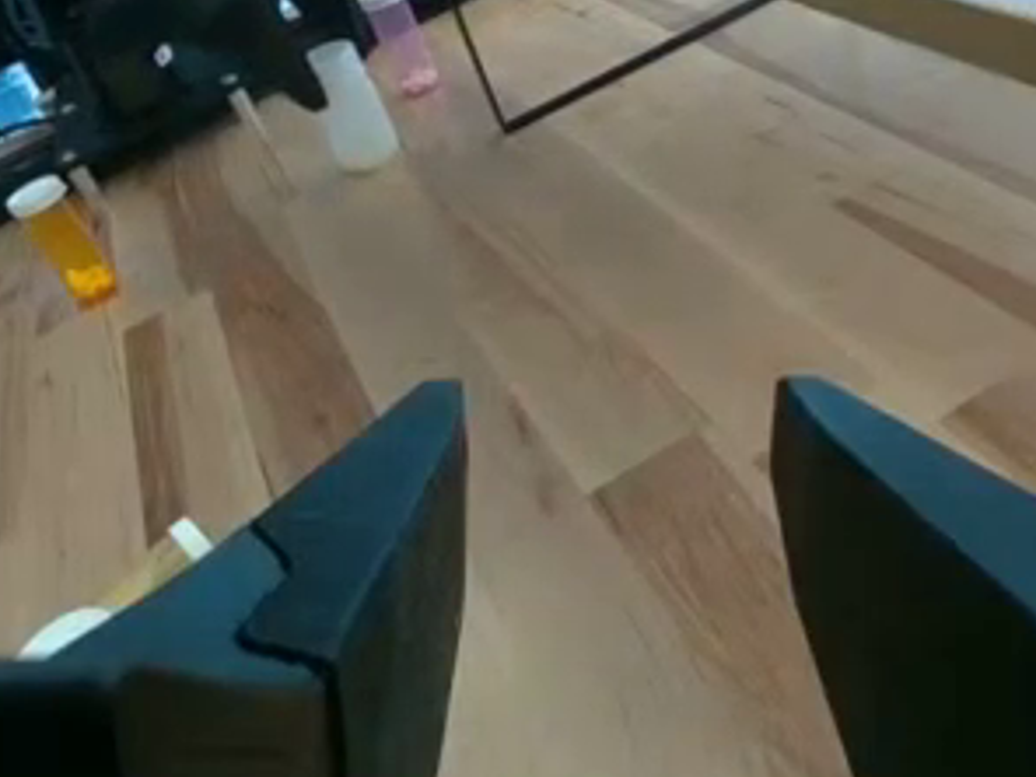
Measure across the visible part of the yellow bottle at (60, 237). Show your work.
Physical span: about 6.6 cm
Endpoints: (29, 183), (97, 301)
Apparent span = sqrt((97 - 29)^2 + (301 - 183)^2) = 136 px
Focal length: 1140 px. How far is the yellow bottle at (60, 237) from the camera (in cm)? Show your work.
Depth = focal length * physical span / apparent span = 1140 * 6.6 / 136 = 55.3 cm
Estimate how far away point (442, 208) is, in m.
0.510
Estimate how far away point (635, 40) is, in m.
0.591
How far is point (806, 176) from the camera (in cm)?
42.4
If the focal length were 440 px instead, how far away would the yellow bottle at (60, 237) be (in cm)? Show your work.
Depth = focal length * physical span / apparent span = 440 * 6.6 / 136 = 21.4 cm
